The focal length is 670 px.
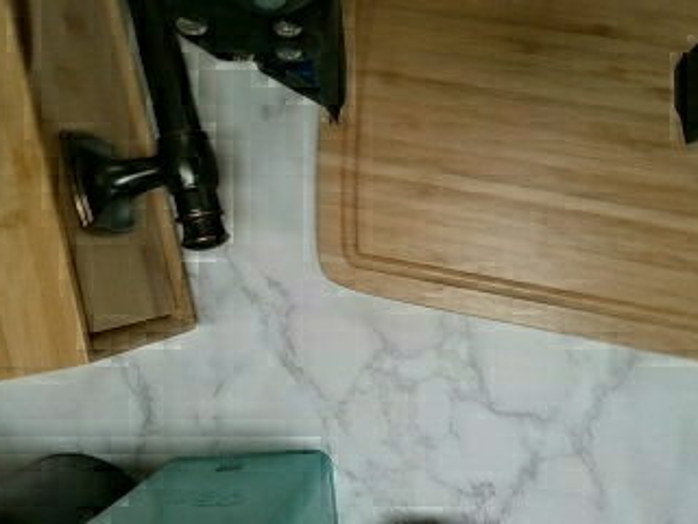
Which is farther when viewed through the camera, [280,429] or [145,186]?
[280,429]

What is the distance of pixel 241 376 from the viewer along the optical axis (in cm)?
42.7

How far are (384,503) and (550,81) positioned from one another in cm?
27.0

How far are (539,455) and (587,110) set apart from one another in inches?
8.01

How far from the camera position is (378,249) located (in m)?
0.393

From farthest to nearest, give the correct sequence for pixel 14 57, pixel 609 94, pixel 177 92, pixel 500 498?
pixel 500 498 > pixel 609 94 > pixel 177 92 > pixel 14 57

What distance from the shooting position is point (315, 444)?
422 millimetres

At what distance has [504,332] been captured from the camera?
0.399 metres

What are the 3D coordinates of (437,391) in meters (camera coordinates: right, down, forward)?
(0.054, 0.079, 0.408)

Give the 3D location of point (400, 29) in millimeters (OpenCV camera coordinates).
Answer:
(30, -134, 387)

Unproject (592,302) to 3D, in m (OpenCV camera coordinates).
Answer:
(0.138, 0.023, 0.377)

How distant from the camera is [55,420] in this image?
44.4cm

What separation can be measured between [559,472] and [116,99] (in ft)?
1.108

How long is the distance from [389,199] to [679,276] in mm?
168

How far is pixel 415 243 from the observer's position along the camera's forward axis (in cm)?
39.0

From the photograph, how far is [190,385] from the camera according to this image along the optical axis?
431mm

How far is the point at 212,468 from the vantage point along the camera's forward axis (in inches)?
15.96

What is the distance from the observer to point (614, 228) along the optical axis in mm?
373

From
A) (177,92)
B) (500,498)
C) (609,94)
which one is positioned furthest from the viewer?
(500,498)

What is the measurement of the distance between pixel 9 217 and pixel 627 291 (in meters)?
0.316

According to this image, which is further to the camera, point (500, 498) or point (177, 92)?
point (500, 498)

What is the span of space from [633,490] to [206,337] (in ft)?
0.901

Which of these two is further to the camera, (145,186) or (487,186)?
(487,186)
